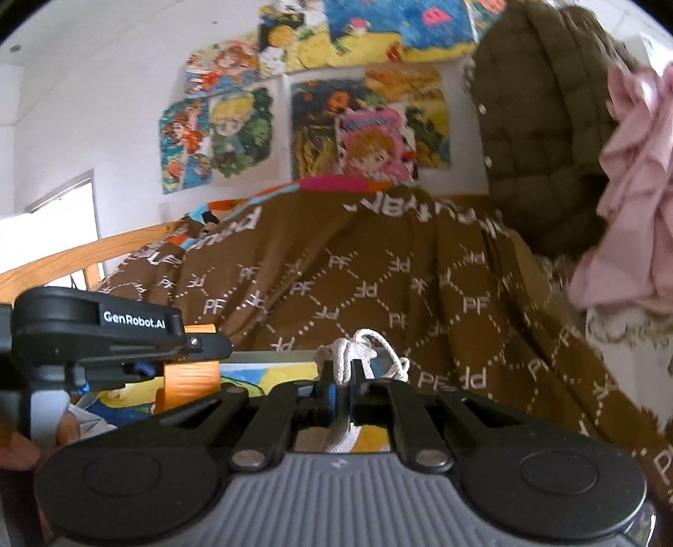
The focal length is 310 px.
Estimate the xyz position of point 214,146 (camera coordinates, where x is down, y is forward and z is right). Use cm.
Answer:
(-54.8, 100.6, -47.0)

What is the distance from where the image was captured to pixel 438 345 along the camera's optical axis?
378mm

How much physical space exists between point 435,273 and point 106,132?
1.579m

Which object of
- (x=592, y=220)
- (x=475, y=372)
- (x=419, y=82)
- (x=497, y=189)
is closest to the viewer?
(x=475, y=372)

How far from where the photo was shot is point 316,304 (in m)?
0.451

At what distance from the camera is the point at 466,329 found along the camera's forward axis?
334 mm

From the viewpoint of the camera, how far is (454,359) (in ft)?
1.022

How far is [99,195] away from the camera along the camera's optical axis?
1.133 metres

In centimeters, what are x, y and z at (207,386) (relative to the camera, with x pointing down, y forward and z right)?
(5.9, 17.8, -8.3)

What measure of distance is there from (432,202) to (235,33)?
1048 millimetres

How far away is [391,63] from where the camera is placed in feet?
2.756

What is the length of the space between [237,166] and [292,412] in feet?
3.681

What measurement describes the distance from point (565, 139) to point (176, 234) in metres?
1.034

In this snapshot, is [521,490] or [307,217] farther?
[307,217]

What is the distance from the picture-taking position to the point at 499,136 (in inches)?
23.77

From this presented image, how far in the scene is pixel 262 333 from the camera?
42.5cm

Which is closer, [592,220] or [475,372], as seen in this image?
[475,372]

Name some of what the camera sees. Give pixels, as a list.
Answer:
- white cord (366, 349)
